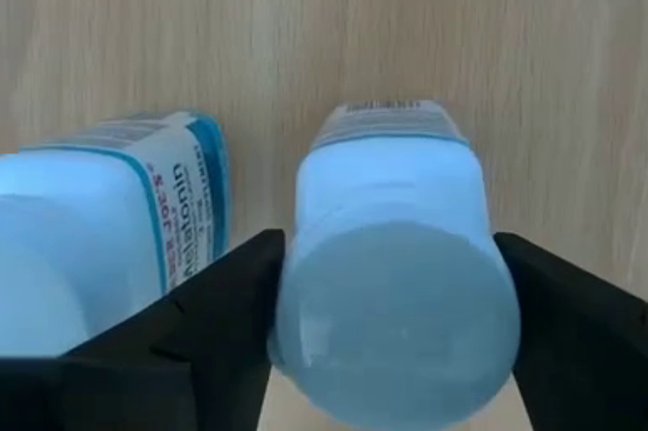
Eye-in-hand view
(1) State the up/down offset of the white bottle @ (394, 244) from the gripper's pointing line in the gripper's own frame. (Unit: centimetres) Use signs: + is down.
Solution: -1.7
